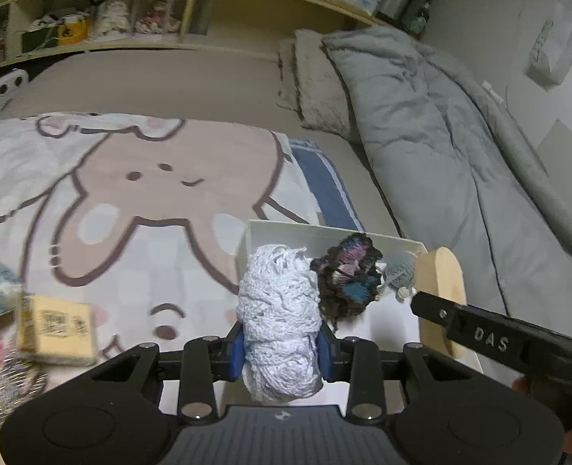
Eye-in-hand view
**Please compare the grey duvet at [456, 151] and the dark multicoloured yarn ball at [350, 275] and say which is nearer to the camera. Answer in a sentence.**
In the comparison between the grey duvet at [456, 151] and the dark multicoloured yarn ball at [350, 275], the closer to the camera is the dark multicoloured yarn ball.

**Of pixel [344, 386] and the white yarn skein at [280, 317], which has the smaller depth? Answer in a sentence.**
Looking at pixel [344, 386] and the white yarn skein at [280, 317], the camera sits closer to the white yarn skein at [280, 317].

**Depth to the cartoon-print blanket at [136, 194], please. Answer in a sentence.**
The cartoon-print blanket at [136, 194] lies at roughly 13.2 inches from the camera.

**The tan box at [56, 331] and the white box at [336, 232]: which is further from the camera? Answer in a sentence.**
Between the tan box at [56, 331] and the white box at [336, 232], the object deeper in the scene is the white box.

**How far does the camera sit from pixel [305, 232]? Answer in a sentence.**
In this image, the depth of pixel [305, 232] is roughly 12.7 inches.

**I'd like the distance from the camera to the small grey knitted toy at [400, 273]. Answer in a sentence.**
In camera coordinates, the small grey knitted toy at [400, 273] has a depth of 13.7 inches.

**Estimate, in the real 3D scene, the distance from the white yarn skein at [280, 317] to the dark multicoloured yarn ball at [350, 275]. Answer in a sentence.**
A straight line from the white yarn skein at [280, 317] to the dark multicoloured yarn ball at [350, 275] would be 6.7 inches long.

**Compute the depth of pixel [67, 427] in camera coordinates. Answer in a sentence.**
Judging by eye, pixel [67, 427] is 1.5 inches from the camera.

